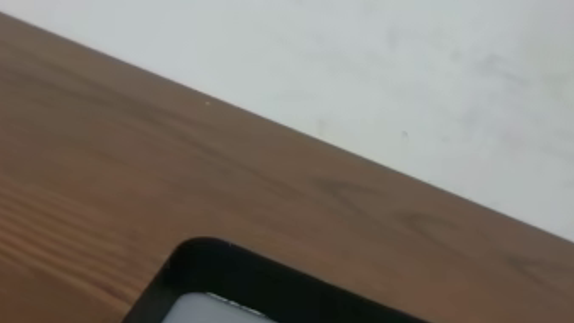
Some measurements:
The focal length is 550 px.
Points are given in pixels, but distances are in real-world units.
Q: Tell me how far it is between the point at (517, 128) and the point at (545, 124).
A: 2.8 centimeters
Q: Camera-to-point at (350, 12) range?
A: 55.3 centimeters
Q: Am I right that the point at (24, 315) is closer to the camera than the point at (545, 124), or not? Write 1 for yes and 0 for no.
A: 1
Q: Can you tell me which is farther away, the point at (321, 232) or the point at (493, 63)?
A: the point at (493, 63)
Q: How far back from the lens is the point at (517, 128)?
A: 56.1 centimeters
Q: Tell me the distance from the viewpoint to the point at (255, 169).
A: 52.0 centimeters
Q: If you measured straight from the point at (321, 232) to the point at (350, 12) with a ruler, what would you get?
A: 22.7 centimeters
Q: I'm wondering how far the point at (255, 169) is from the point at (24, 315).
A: 26.1 centimeters
